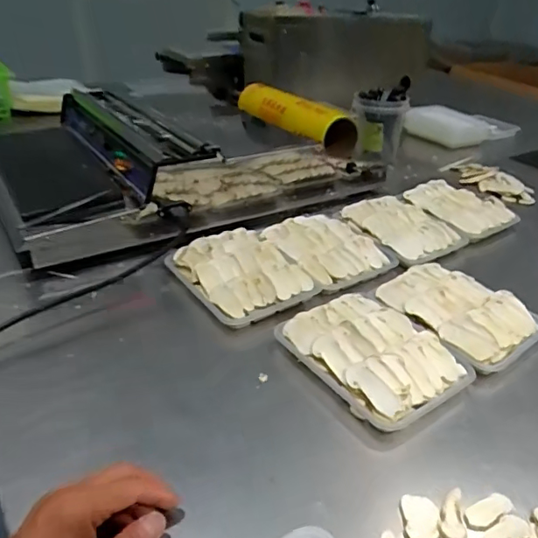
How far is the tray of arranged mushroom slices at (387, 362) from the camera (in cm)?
54.5
